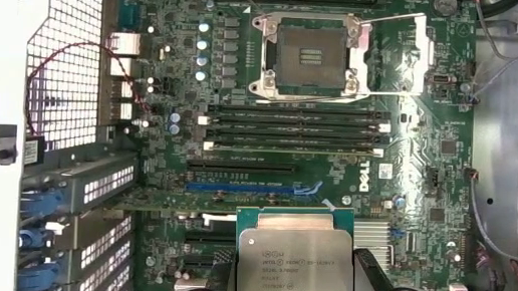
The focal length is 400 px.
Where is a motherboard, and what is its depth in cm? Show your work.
Pixel: (303, 78)
Opposite edges: (128, 126), (470, 129)
Size in pixels = sqrt((470 - 128)^2 + (129 - 126)^2) = 342 px
Real size ≈ 29.3 cm
Distance from the camera = focal length * real size / size in pixels = 400 * 29.3 / 342 = 34.3 cm
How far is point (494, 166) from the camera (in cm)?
35.7
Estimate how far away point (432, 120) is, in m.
0.34
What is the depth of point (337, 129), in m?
0.34
